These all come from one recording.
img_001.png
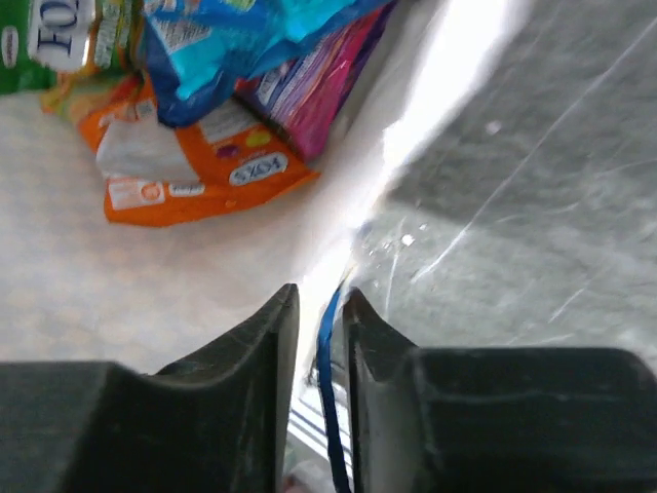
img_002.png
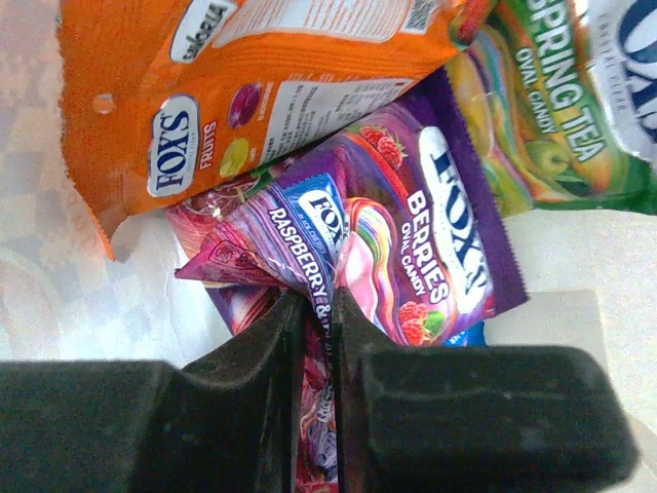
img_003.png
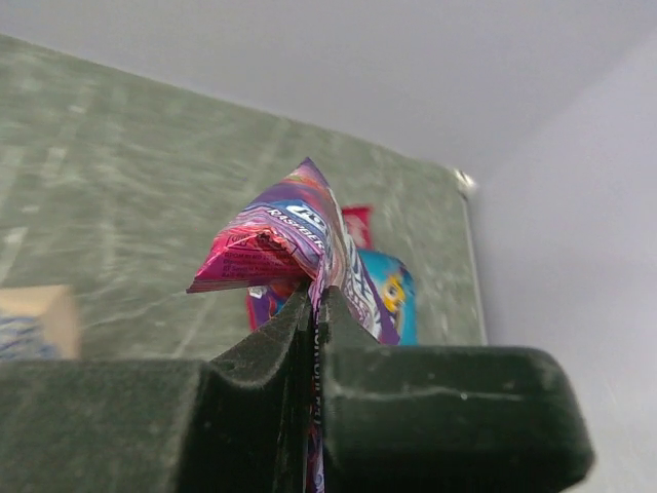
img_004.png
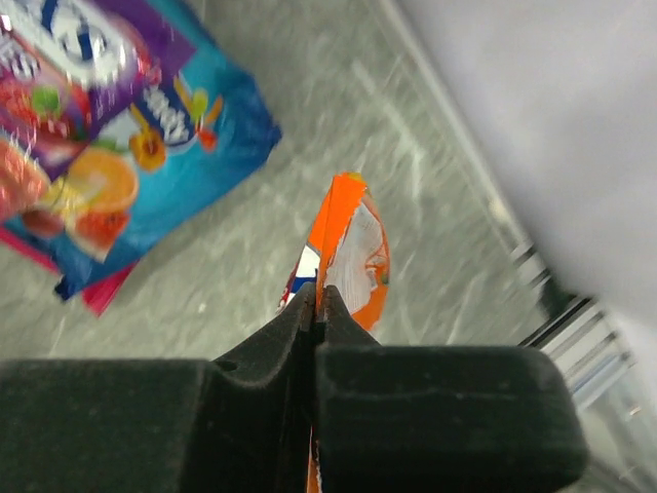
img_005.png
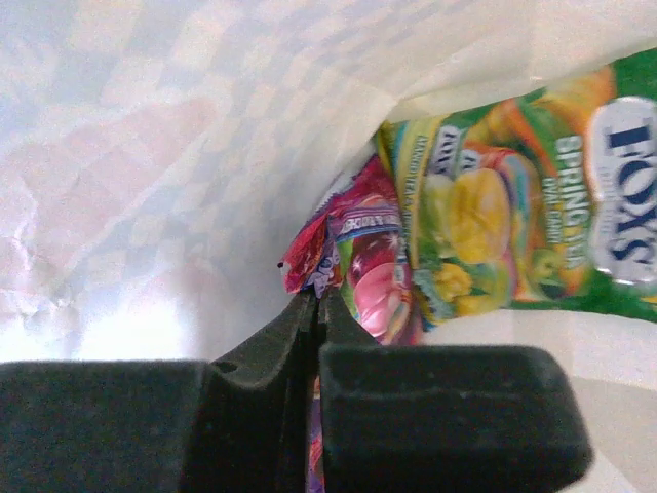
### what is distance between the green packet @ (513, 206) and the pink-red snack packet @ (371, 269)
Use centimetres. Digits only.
7.4

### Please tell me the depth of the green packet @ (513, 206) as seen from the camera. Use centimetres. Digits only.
18.8

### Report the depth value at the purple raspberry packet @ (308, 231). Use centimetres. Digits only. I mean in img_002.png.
13.6

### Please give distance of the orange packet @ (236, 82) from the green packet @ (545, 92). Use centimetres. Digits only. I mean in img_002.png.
12.2

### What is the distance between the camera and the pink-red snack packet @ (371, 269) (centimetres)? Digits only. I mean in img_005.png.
17.9

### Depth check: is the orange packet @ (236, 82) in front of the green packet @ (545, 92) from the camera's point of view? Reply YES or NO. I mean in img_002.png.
YES.

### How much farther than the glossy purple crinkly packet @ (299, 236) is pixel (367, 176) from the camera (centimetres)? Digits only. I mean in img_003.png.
53.2

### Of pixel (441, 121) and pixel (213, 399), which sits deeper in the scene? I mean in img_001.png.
pixel (441, 121)

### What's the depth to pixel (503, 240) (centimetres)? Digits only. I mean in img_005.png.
19.5

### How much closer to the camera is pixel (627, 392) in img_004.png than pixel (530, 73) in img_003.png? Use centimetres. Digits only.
12.3

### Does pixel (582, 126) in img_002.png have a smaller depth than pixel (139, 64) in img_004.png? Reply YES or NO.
YES.

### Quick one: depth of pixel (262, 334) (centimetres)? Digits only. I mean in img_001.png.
9.6

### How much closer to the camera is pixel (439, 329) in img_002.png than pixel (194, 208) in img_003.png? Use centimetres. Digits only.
34.3

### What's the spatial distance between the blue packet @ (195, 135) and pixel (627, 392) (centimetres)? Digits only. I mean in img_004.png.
50.4

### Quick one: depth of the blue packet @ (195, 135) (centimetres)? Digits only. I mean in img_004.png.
27.7

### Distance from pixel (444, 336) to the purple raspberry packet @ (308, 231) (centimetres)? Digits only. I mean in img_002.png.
8.9

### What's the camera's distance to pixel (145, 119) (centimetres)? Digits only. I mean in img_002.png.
11.2

